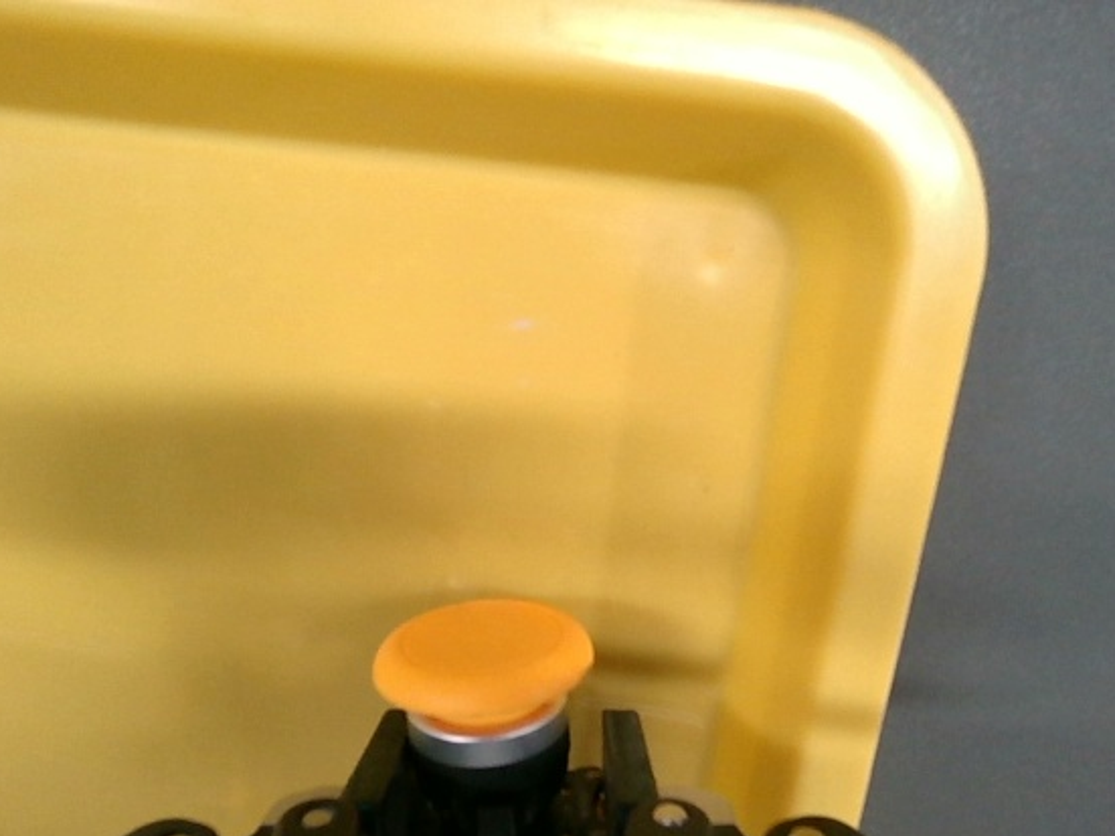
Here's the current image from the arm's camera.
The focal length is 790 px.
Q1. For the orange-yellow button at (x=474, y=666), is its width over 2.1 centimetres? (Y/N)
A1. Y

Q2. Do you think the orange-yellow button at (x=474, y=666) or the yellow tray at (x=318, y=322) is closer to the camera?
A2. orange-yellow button

